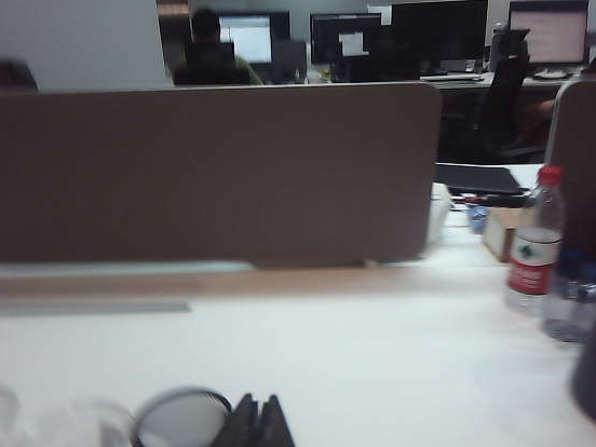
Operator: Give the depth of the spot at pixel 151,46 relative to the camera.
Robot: 2.52 m.
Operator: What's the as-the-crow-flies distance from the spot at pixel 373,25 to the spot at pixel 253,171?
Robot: 3.70 m.
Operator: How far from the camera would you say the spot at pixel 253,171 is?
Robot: 0.85 m.
